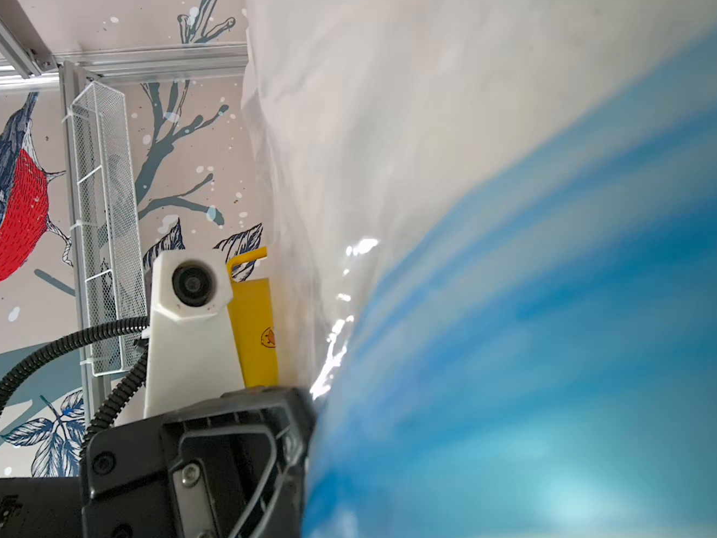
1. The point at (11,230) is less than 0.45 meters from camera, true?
no
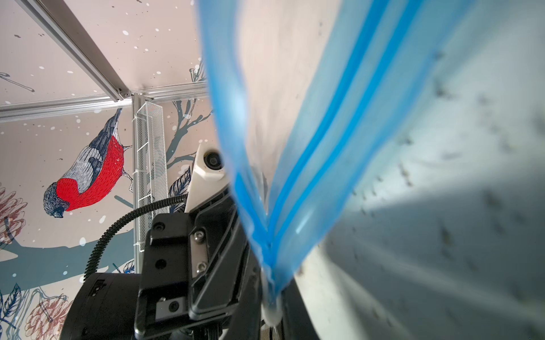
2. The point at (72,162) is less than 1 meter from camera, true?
yes
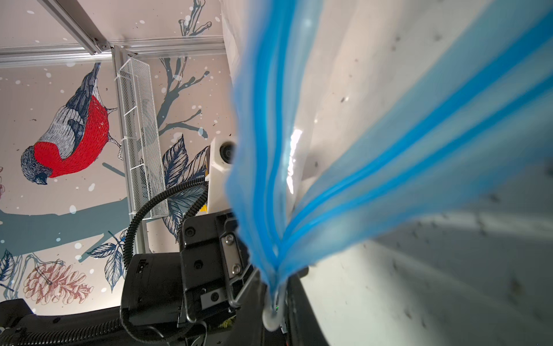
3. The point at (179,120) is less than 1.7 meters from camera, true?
yes
